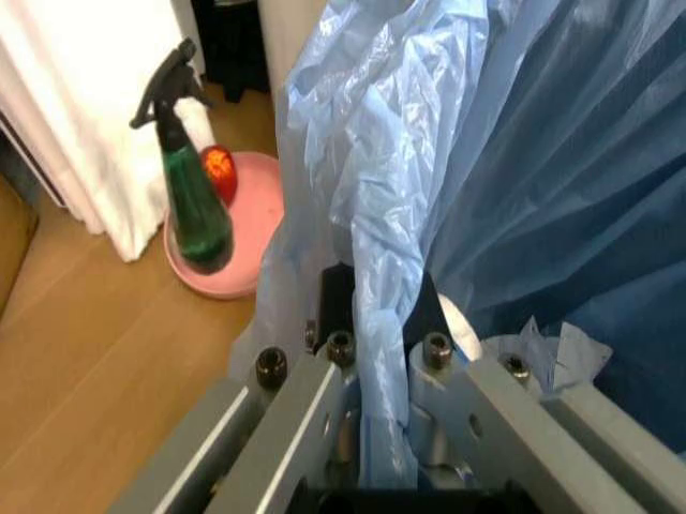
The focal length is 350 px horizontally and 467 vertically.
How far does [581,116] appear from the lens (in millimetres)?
176

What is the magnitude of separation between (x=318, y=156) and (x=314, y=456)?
0.248ft

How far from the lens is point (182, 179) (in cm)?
42.1

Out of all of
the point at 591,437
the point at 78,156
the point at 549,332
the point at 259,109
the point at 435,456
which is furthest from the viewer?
the point at 259,109

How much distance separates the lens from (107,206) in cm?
45.0

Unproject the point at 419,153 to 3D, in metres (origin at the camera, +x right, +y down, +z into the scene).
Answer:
(0.024, -0.025, 0.110)

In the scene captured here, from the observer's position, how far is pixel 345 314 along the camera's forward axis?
0.108 meters

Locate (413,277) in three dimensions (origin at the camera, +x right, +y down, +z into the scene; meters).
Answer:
(0.021, 0.004, 0.104)

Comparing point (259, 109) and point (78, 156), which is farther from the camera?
point (259, 109)

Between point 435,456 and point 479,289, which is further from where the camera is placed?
point 479,289

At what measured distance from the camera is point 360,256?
9.9 cm

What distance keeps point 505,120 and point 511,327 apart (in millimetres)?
136

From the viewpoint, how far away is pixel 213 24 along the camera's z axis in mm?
709

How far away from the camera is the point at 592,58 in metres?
0.161

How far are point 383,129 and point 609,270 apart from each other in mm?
188

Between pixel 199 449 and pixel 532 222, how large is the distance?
213mm

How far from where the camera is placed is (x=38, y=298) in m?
0.496
